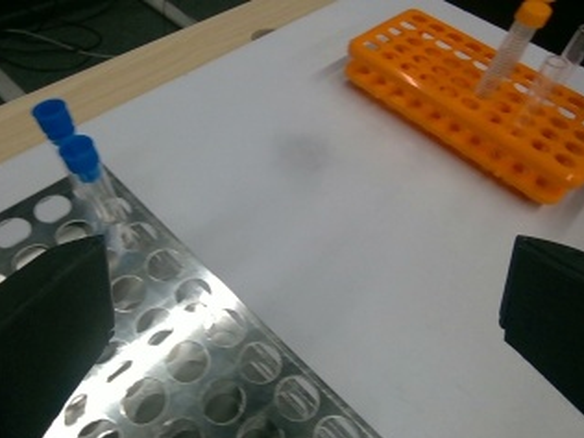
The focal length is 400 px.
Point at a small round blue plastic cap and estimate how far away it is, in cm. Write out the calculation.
Position in the image: (50, 111)
Opposite edges: (44, 100), (63, 137)
Size in pixels = √((63 - 44)² + (137 - 100)²) = 42 px
Actual size ≈ 1.9 cm
Depth = focal length · actual size / size in pixels = 400 · 1.9 / 42 = 18.1 cm
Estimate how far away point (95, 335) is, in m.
0.081
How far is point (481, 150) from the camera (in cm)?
36.7
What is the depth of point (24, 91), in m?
1.329
